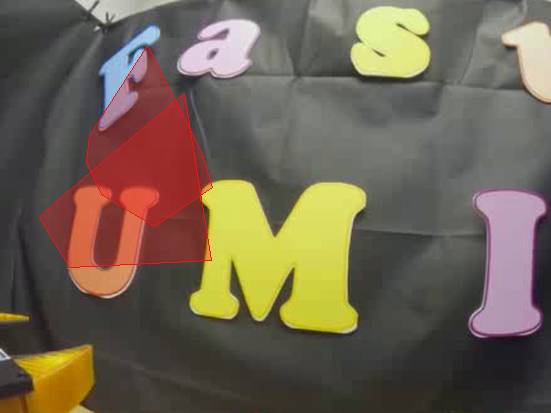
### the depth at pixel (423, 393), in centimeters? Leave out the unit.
66.7

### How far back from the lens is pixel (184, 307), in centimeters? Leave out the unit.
85.2

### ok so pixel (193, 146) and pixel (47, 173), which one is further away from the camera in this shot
pixel (47, 173)

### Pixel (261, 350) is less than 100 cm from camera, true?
Yes.

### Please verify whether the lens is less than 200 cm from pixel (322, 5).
Yes.

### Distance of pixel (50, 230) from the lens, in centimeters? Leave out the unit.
107.8

